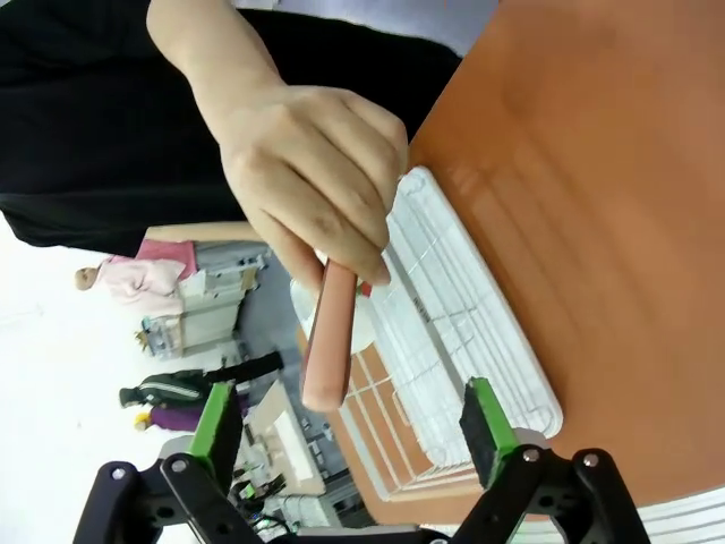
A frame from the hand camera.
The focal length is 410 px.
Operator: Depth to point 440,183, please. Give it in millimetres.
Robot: 592 millimetres
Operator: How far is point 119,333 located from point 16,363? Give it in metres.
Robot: 1.292 metres
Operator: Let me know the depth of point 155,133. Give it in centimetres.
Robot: 53.2 centimetres
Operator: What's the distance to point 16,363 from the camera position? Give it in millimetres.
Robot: 3185 millimetres
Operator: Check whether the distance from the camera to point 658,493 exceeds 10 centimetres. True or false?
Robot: True
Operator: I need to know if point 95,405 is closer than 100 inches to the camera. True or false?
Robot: False
